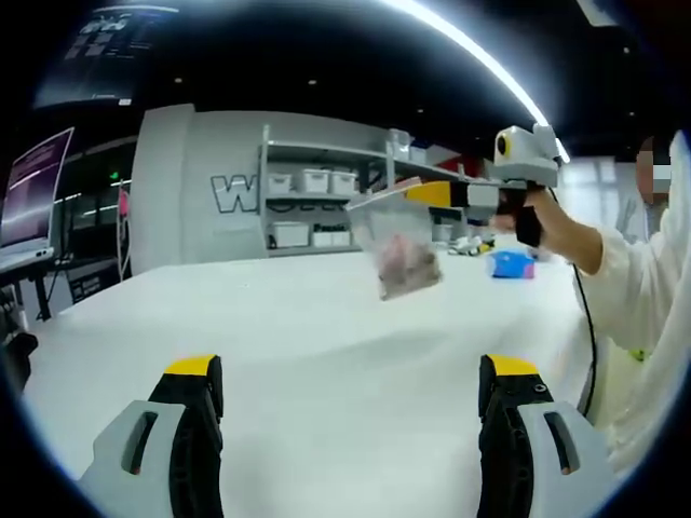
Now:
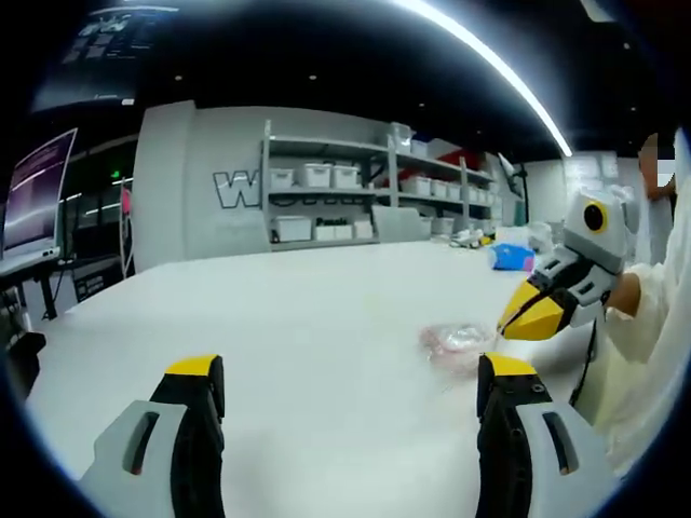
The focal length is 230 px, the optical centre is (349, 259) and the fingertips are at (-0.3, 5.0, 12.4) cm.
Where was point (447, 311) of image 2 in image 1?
[447, 317]
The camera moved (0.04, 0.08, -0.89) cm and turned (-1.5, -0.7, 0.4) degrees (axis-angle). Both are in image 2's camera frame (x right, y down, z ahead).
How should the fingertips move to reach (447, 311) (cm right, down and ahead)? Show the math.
In image 1: (447, 317)
Lens distortion: small
Without the rotation = (447, 317) rotated by (1.5, 0.7, -0.4) degrees = (450, 310)
Disparity in x = 450 - 447 = 3 px, too small to triangulate
Depth by eye ≈ 29.9 cm
Right of the camera ≈ 13.8 cm
Down from the camera ≈ 7.3 cm
Offset = (right, down, depth) - fingertips = (13.8, 7.3, 29.9) - (-0.3, 5.0, 12.4) = (14.1, 2.3, 17.5) cm
Between the fingers? no
